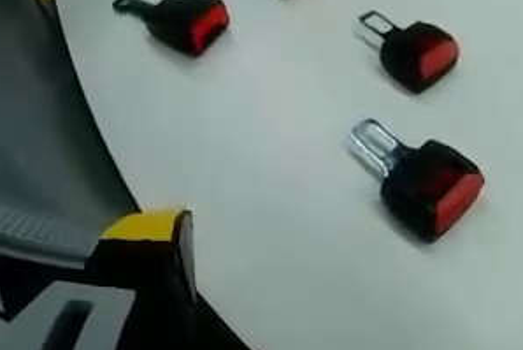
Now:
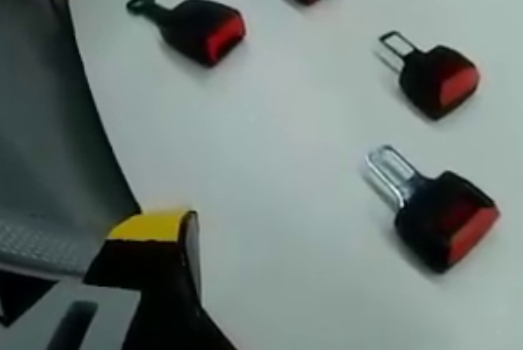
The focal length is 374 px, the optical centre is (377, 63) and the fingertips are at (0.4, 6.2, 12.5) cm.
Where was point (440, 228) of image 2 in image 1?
[424, 194]
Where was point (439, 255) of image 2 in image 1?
[426, 223]
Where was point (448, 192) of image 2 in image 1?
[431, 160]
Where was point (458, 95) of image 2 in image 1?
[439, 68]
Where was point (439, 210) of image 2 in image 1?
[424, 178]
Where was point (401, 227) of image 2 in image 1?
[386, 197]
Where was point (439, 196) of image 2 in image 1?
[423, 164]
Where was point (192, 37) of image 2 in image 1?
[177, 29]
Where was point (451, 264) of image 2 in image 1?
[440, 233]
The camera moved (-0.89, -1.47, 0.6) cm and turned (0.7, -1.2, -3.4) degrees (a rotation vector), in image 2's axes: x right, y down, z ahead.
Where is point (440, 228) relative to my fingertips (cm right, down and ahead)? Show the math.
Match in image 1: (424, 194)
Lens distortion: too large to triangulate
Estimated depth ~ 20.4 cm
Right of the camera ~ 3.8 cm
Down from the camera ~ 9.8 cm
Offset = (right, down, depth) - fingertips = (3.8, 9.8, 20.4) - (0.4, 6.2, 12.5) = (3.4, 3.6, 7.9) cm
Between the fingers? no
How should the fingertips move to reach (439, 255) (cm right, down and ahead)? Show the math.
Match in image 1: (426, 223)
Lens distortion: too large to triangulate
Estimated depth ~ 19.8 cm
Right of the camera ~ 3.7 cm
Down from the camera ~ 11.4 cm
Offset = (right, down, depth) - fingertips = (3.7, 11.4, 19.8) - (0.4, 6.2, 12.5) = (3.3, 5.2, 7.3) cm
Between the fingers? no
